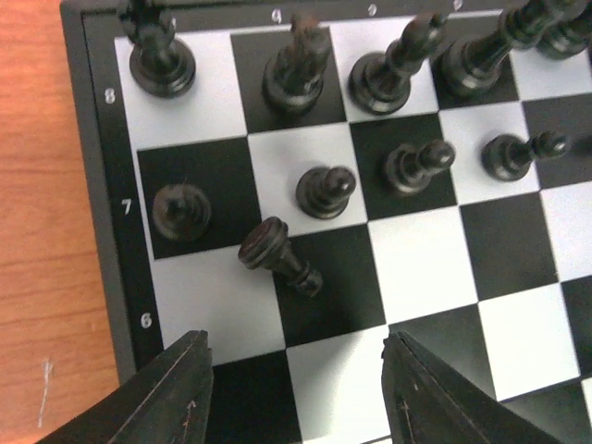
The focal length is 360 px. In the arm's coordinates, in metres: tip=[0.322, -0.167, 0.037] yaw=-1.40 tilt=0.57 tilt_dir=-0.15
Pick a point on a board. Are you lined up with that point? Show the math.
Board: pixel (474, 264)
Going straight down, the gripper lands at: (292, 347)
Gap right in the picture ≈ 0.059 m
Gap up in the picture ≈ 0.023 m
Picture right, in the arm's axes = (cos(yaw), sin(yaw)) = (cos(-1.40), sin(-1.40)) = (0.170, -0.985)
Picture up, in the arm's axes = (-sin(yaw), cos(yaw)) = (0.985, 0.170)
Move = gap right × picture right + gap up × picture up = 0.059 × (0.170, -0.985) + 0.023 × (0.985, 0.170) = (0.033, -0.054) m
Goal = tip + move = (0.322, -0.167) + (0.033, -0.054) = (0.355, -0.221) m
Distance to move = √(0.033² + (-0.054)²) = 0.063 m
Lined up (within 0.02 m)? 0.063 ≥ 0.02, so no
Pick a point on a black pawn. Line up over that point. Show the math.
Black pawn: pixel (265, 249)
Going straight down, the gripper lands at: (292, 347)
Gap right in the picture ≈ -0.009 m
Gap up in the picture ≈ 0.028 m
Picture right, in the arm's axes = (cos(yaw), sin(yaw)) = (cos(-1.40), sin(-1.40)) = (0.170, -0.985)
Picture up, in the arm's axes = (-sin(yaw), cos(yaw)) = (0.985, 0.170)
Move = gap right × picture right + gap up × picture up = -0.009 × (0.170, -0.985) + 0.028 × (0.985, 0.170) = (0.026, 0.014) m
Goal = tip + move = (0.322, -0.167) + (0.026, 0.014) = (0.348, -0.153) m
Distance to move = √(0.026² + 0.014²) = 0.030 m
Already lined up (within 0.02 m)? 0.030 ≥ 0.02, so no
